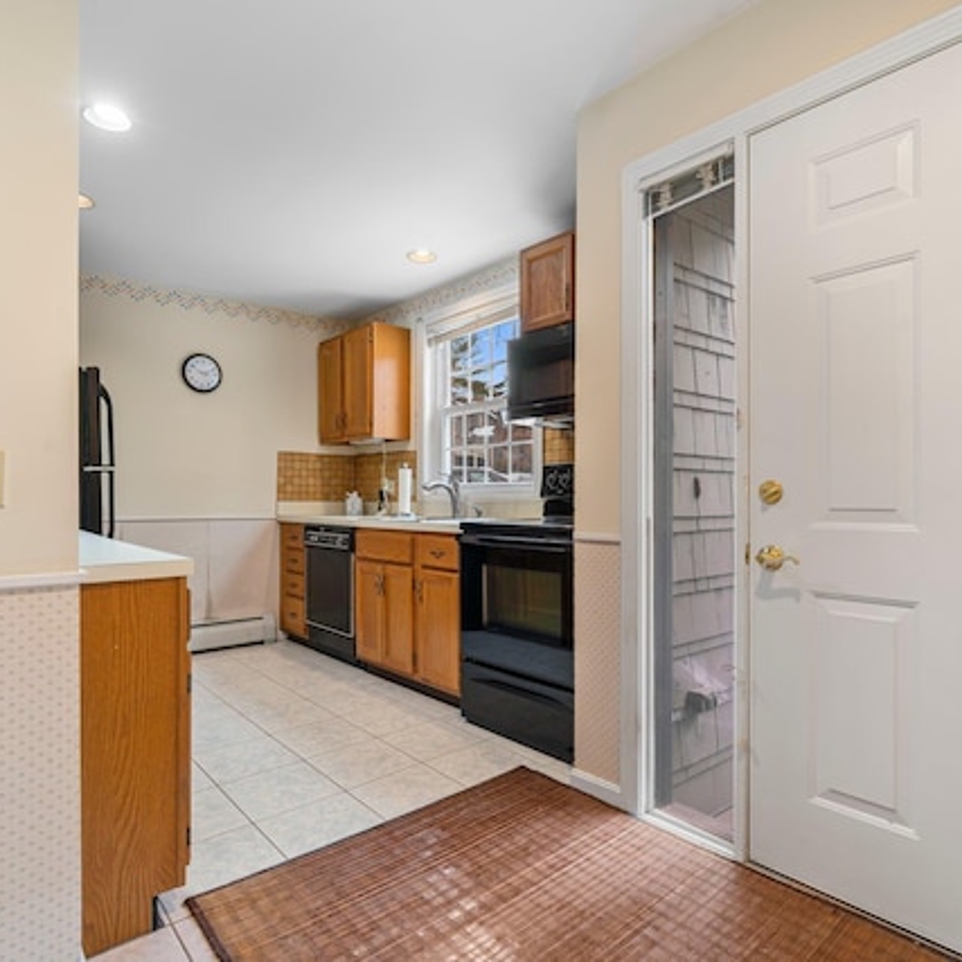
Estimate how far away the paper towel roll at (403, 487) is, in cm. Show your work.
Edge pixels: (405, 464), (404, 516)
True size ≈ 35.2 cm
Apparent size = √((405 - 404)² + (516 - 464)²) = 52 px
Focal length ≈ 620 px
Distance = focal length · true size / apparent size = 620 · 35.2 / 52 = 419.7 cm
